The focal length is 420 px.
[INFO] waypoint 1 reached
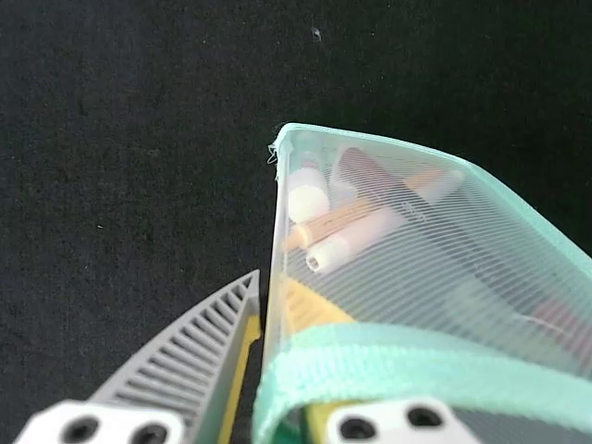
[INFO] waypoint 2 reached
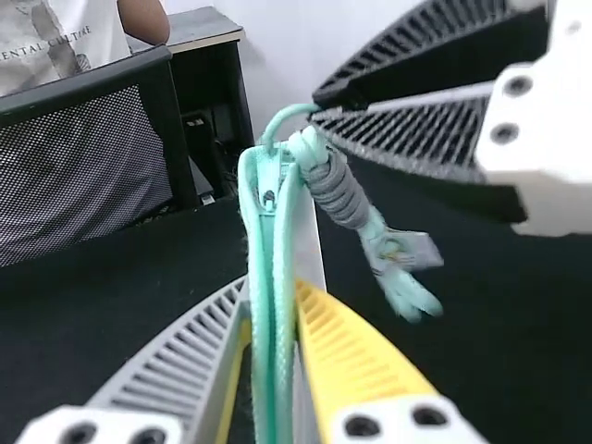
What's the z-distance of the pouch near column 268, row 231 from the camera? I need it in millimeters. approximately 124 millimeters
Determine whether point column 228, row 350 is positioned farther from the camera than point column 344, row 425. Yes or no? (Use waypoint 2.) yes
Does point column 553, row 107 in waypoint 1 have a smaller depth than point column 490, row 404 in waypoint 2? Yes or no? yes
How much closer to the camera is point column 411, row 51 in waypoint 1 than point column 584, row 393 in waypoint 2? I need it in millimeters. 63 millimeters
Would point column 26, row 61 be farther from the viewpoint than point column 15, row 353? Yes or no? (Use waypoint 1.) no
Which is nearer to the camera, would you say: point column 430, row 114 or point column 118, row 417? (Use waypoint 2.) point column 118, row 417
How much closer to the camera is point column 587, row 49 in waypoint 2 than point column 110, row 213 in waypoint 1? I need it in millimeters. 153 millimeters
